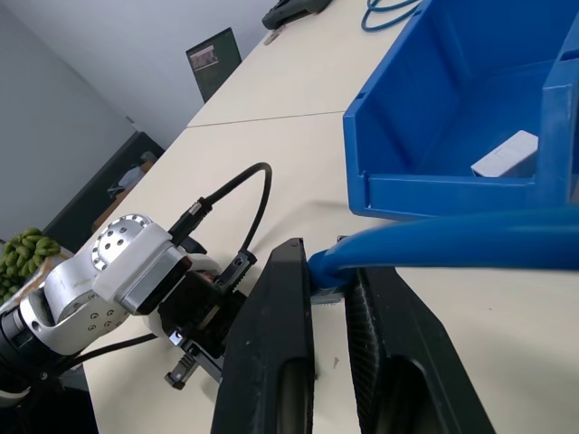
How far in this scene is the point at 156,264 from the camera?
0.667 ft

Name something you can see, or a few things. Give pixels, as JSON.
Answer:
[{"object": "blue cable", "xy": [452, 240]}]

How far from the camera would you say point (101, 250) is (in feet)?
0.89

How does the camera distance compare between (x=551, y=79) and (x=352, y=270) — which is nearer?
(x=352, y=270)

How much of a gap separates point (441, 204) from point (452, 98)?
0.14 m

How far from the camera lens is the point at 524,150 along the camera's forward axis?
0.638 feet

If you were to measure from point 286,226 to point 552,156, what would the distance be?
227 millimetres

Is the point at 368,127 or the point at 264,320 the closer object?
the point at 264,320

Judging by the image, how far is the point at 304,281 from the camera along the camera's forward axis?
75mm

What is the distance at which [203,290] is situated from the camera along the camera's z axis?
23.3 centimetres

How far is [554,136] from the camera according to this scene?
145mm

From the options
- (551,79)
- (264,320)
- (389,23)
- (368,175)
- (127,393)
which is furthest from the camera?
(389,23)

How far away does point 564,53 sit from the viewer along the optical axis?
0.15m

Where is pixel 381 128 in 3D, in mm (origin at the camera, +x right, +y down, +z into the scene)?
(64, -59, 234)

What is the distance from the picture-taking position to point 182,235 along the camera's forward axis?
0.725ft

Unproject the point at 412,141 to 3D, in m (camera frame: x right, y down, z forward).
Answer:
(0.093, -0.056, 0.256)

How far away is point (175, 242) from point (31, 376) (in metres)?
0.17
